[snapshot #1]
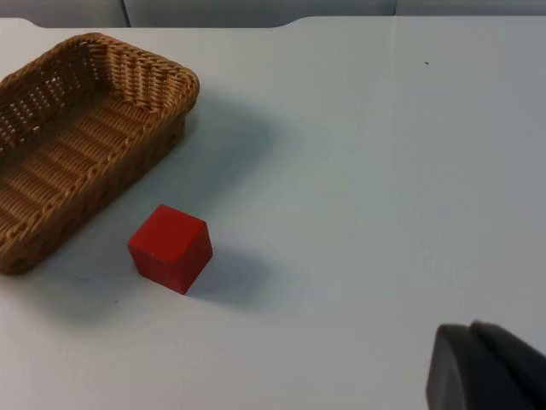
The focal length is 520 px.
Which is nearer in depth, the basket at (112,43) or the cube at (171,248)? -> cube
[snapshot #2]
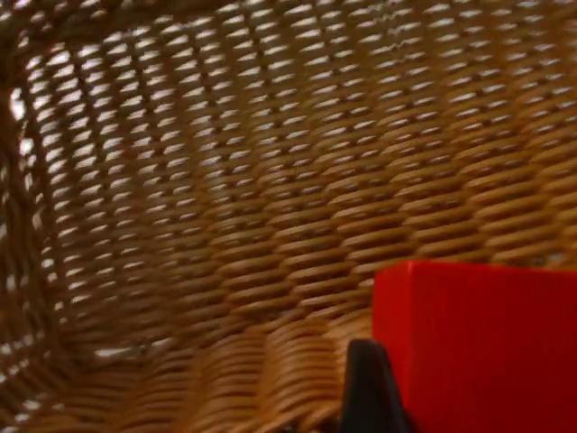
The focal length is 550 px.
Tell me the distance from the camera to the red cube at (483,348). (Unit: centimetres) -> 9.6
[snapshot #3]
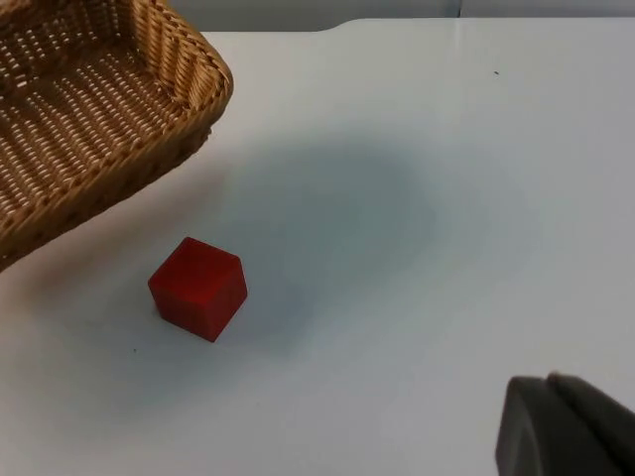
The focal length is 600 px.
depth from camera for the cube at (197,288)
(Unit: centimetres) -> 43.6
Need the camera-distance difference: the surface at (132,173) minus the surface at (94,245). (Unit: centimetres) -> -14.1
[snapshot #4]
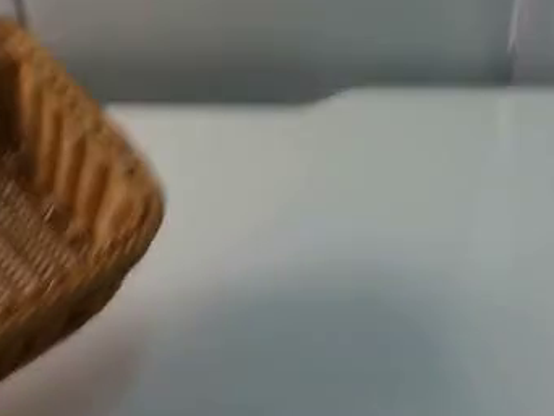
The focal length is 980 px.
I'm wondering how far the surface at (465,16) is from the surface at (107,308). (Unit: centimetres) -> 37.7
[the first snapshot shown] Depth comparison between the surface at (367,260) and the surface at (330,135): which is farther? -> surface at (330,135)
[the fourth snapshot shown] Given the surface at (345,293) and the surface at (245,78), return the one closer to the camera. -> surface at (345,293)
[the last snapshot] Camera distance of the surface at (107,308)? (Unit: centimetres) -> 63.4
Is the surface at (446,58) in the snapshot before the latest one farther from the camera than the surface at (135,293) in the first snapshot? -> Yes.
